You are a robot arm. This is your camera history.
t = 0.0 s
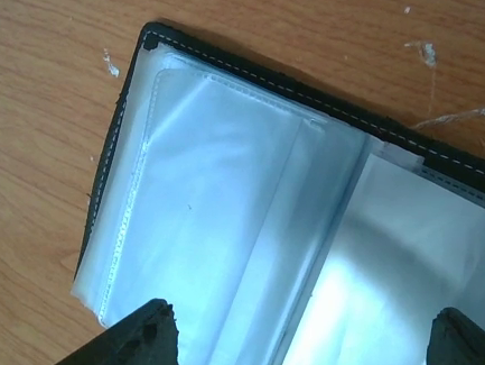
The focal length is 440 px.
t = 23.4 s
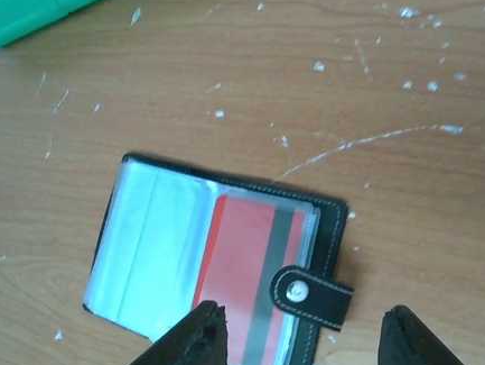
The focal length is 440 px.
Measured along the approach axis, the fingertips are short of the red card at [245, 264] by 11.5 centimetres.
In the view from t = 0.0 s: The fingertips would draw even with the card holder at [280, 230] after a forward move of 3.4 centimetres.
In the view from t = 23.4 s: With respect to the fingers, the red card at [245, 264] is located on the left.
